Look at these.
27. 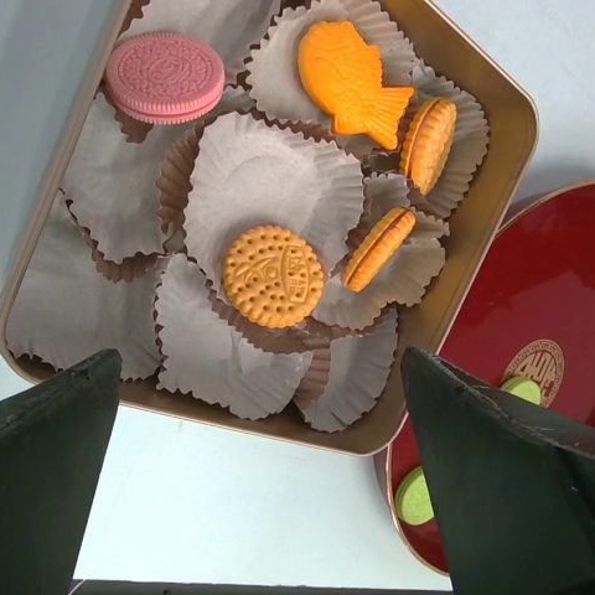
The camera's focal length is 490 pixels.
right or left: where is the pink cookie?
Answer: left
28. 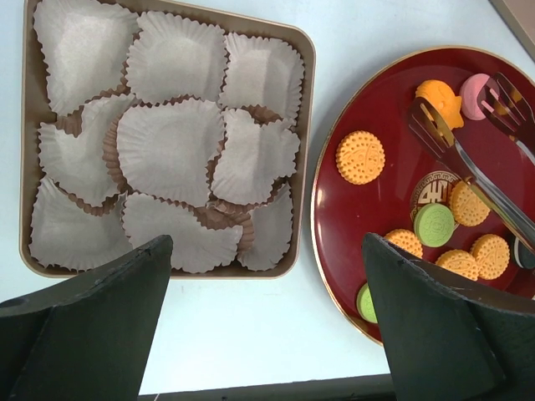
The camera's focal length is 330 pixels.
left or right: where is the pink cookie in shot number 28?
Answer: right
